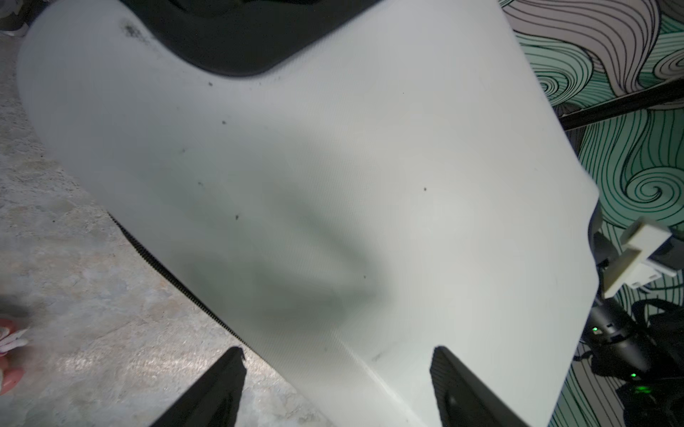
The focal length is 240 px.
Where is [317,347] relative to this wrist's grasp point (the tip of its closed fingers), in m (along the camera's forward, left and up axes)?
(0.016, 0.010, -0.007)

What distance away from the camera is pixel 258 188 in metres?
0.102

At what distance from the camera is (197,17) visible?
0.092 metres

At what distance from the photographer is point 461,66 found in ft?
0.501

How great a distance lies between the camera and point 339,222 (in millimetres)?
116

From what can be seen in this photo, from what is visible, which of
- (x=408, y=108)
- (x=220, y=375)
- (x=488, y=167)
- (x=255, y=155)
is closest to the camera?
(x=220, y=375)

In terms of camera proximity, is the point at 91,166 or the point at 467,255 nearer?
the point at 91,166

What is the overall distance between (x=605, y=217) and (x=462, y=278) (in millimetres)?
783

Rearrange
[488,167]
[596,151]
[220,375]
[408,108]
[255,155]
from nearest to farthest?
[220,375]
[255,155]
[408,108]
[488,167]
[596,151]

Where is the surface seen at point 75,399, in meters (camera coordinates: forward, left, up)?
(0.213, 0.236, -0.154)

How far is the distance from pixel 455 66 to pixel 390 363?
169mm

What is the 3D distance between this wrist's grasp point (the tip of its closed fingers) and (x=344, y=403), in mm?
40

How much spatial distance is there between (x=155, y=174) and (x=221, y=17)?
0.064 m

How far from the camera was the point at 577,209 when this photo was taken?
0.218 meters

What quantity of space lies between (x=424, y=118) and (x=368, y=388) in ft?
0.457

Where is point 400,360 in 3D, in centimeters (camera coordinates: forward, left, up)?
(12.7, -3.3, -7.2)

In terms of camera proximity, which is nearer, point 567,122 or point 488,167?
point 488,167

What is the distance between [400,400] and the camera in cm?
12.7

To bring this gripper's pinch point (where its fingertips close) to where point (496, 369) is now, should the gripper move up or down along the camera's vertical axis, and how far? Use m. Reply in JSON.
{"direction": "down", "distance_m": 0.042}

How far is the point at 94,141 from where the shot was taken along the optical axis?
8.1 centimetres

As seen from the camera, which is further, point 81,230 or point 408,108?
point 81,230

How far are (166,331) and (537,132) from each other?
38.3 centimetres

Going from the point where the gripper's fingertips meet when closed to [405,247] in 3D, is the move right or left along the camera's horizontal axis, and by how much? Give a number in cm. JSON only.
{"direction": "right", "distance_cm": 3.6}

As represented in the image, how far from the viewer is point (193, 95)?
9.3 cm

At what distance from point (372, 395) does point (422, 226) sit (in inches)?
3.38

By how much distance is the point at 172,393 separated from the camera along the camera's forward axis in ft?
0.810

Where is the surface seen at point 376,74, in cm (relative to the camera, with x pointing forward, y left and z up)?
(12.5, -2.0, 6.9)
